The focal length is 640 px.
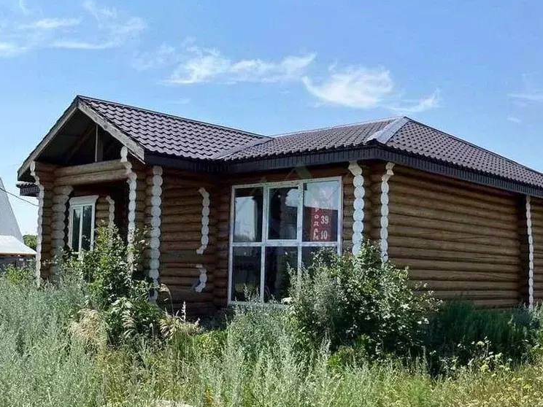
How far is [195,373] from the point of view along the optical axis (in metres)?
5.35

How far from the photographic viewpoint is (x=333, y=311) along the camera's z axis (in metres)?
8.35

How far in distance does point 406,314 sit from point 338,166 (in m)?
3.26

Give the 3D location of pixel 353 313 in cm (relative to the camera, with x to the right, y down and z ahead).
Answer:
(108, 144, 840)

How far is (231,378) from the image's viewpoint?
4480 mm

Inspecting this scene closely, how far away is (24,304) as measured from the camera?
8.87 metres

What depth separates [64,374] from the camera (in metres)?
4.47

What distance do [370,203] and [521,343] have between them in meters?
3.08

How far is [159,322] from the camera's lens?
893 centimetres

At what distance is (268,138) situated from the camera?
14718mm

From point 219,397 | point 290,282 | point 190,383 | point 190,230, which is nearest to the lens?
point 219,397

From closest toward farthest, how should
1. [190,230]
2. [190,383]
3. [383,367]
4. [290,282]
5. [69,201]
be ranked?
[190,383]
[383,367]
[290,282]
[190,230]
[69,201]

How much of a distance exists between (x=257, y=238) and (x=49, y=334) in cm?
575

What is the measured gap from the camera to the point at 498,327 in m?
9.37

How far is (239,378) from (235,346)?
8.45 feet

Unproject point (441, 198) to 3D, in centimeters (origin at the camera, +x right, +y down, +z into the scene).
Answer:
(314, -9, 1179)

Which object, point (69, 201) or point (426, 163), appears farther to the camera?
point (69, 201)

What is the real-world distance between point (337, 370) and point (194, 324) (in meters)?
3.12

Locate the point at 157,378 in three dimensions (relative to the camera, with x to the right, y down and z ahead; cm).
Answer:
(-96, 147, 541)

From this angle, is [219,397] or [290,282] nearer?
[219,397]

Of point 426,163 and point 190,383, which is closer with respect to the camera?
point 190,383

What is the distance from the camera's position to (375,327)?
8202 millimetres

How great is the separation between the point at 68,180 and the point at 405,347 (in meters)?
8.90
